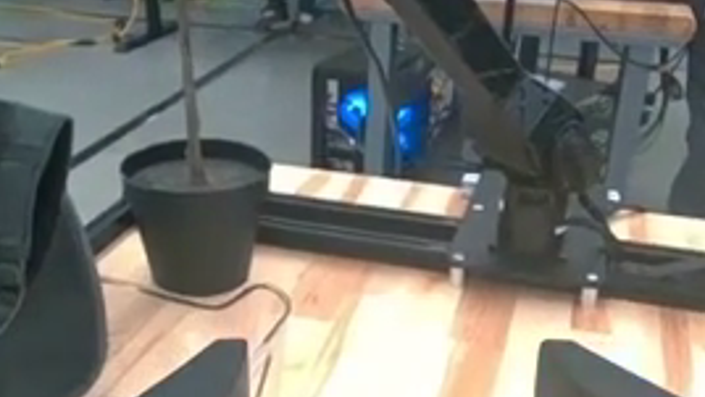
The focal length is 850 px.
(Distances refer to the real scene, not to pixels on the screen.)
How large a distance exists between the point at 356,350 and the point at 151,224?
0.609ft

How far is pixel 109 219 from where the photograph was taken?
29.93 inches

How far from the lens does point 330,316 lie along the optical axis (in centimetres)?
65.9

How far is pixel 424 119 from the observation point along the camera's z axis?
2.525 metres

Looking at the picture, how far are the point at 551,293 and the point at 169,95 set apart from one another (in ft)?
10.340

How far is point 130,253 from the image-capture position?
73.8cm

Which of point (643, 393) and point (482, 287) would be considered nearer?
point (643, 393)

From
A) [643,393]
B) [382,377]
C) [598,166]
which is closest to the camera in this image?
[643,393]

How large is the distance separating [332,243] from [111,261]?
0.192m

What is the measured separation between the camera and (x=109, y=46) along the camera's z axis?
4.267 metres

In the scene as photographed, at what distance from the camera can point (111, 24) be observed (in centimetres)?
447.3

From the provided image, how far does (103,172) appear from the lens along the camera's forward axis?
302.6 cm

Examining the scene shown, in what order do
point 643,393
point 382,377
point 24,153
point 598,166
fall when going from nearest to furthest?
point 643,393 < point 24,153 < point 382,377 < point 598,166

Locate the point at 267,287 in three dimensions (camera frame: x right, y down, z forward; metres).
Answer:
(-0.070, 0.074, 0.693)

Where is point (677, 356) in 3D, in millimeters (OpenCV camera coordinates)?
(235, 115, 620)

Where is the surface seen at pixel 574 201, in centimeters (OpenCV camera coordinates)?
(19.4, 0.3, 75.6)

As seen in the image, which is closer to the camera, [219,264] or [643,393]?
[643,393]

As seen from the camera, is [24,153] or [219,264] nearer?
[24,153]

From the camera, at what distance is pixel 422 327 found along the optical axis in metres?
0.647

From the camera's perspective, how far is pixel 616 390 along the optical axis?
0.089 meters

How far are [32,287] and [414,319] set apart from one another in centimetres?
29.0

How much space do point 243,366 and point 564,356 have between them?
37 mm

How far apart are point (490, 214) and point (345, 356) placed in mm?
233
